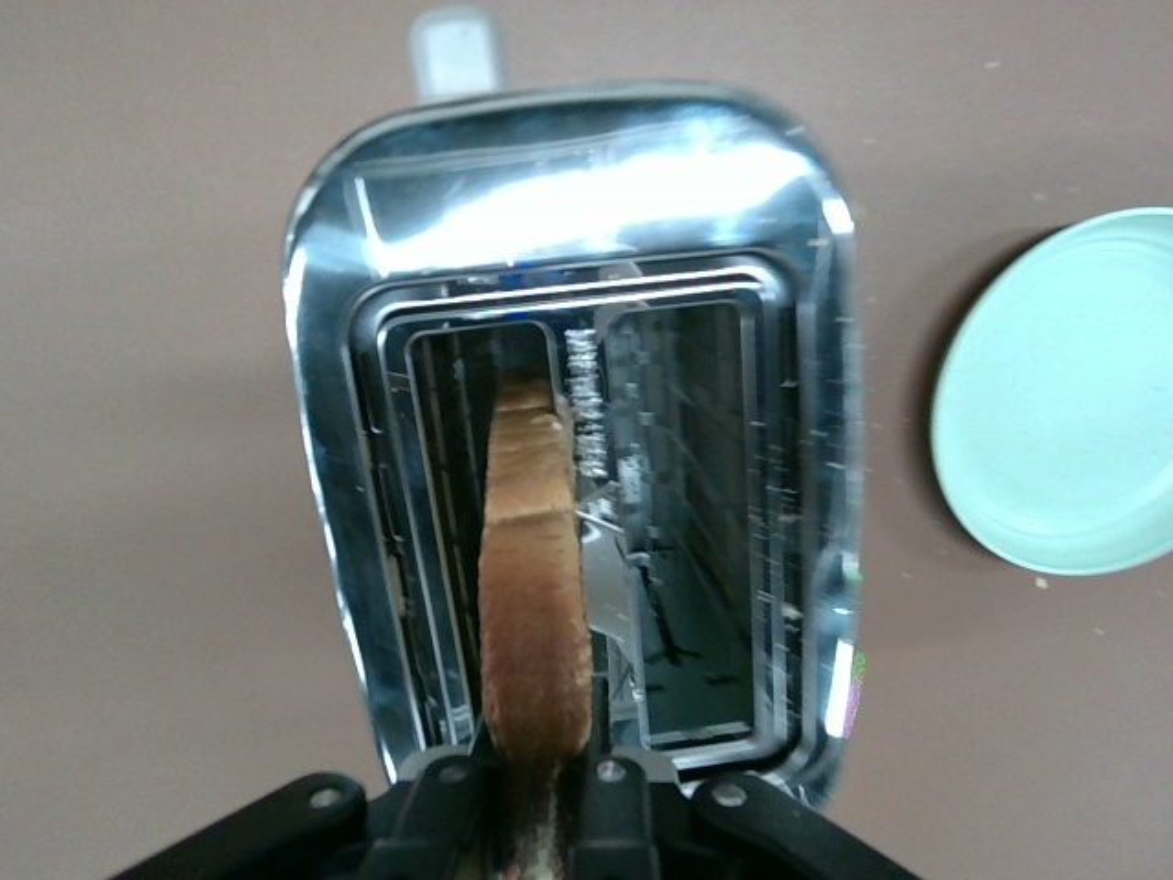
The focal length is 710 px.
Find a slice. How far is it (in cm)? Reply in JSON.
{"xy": [536, 569], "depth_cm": 12.7}
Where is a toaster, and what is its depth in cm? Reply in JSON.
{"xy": [347, 404], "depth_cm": 18.1}
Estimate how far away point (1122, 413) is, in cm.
39.5
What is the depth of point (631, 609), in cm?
21.1
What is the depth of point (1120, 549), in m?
0.41
